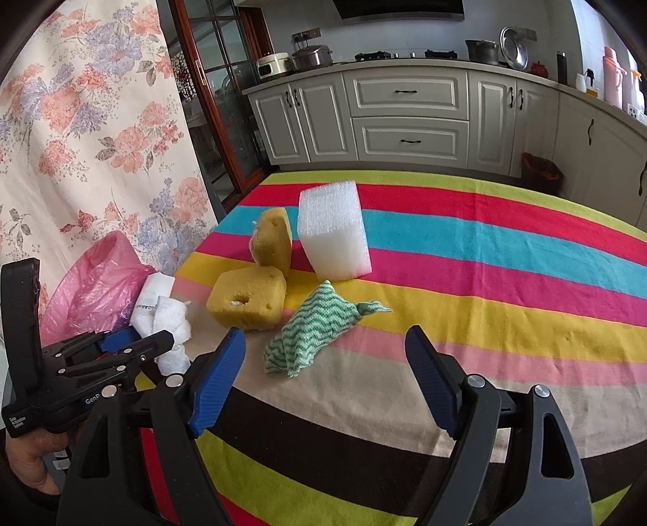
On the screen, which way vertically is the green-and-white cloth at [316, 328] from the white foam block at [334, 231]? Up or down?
down

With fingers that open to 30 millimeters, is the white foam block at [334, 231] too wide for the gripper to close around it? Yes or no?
yes

